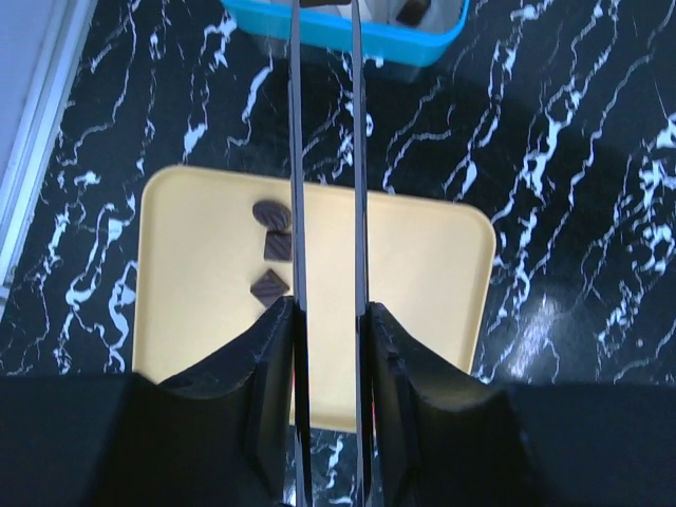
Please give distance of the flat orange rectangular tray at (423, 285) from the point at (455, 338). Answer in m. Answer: 0.059m
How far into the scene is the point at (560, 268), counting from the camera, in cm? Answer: 37.1cm
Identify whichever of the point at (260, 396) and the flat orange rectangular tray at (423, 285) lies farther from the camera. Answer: The flat orange rectangular tray at (423, 285)
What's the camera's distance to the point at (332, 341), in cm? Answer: 38.1cm
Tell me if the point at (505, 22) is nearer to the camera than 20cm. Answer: Nope
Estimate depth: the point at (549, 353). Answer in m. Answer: 0.384m
